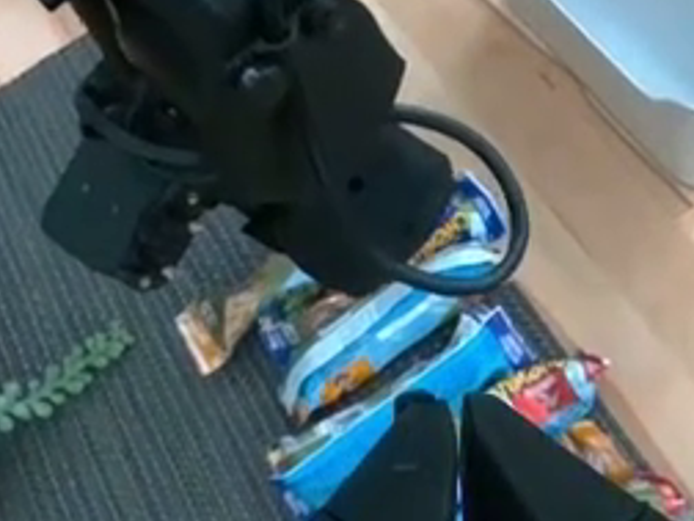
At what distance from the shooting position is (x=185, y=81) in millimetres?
279

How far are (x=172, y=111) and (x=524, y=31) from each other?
0.250 metres

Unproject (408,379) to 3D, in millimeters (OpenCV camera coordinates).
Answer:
(29, 54, 411)

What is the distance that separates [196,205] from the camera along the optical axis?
1.111 feet

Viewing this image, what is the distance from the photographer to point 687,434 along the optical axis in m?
0.388

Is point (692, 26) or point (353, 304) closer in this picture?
point (353, 304)

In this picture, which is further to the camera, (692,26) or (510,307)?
(692,26)

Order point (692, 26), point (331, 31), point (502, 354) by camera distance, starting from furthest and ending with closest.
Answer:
point (692, 26)
point (502, 354)
point (331, 31)

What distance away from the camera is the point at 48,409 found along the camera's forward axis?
469mm

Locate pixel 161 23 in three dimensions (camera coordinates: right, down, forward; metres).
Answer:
(-0.055, -0.070, 0.269)

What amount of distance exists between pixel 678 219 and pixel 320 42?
24.5 centimetres

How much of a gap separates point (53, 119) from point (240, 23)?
34.2 cm

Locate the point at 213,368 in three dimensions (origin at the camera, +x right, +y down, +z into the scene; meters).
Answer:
(-0.067, 0.054, 0.455)

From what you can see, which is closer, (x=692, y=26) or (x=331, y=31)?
(x=331, y=31)

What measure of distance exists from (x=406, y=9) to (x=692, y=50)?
16.3cm

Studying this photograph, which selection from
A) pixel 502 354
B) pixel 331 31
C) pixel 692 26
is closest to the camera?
pixel 331 31

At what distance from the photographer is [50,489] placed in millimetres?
454

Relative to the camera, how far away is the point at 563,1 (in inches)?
19.55

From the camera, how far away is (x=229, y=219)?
0.497m

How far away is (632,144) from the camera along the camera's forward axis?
0.453 metres

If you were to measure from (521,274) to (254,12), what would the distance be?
23.2 centimetres

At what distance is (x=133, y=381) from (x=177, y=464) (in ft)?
0.173

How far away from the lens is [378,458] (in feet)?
0.280
